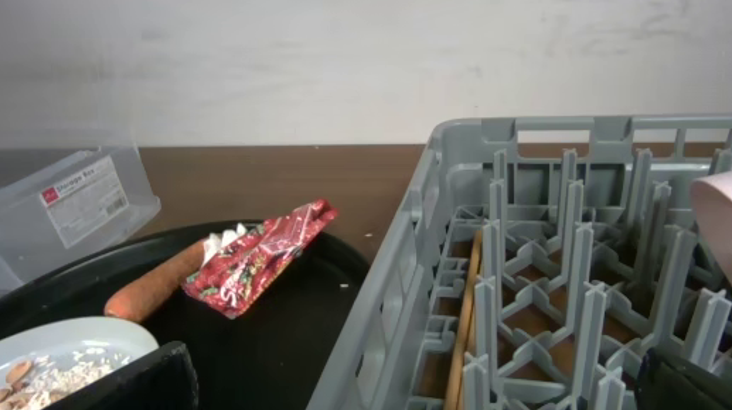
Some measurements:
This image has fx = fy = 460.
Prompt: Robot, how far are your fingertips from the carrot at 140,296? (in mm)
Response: about 344 mm

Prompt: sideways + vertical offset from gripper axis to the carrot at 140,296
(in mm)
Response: left by 215 mm, then down by 148 mm

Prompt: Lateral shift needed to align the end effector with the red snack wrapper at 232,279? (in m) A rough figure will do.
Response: left by 0.14 m

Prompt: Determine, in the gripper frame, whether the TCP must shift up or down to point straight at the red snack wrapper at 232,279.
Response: down

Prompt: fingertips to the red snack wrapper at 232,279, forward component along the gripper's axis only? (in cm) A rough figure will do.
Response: about 24 cm

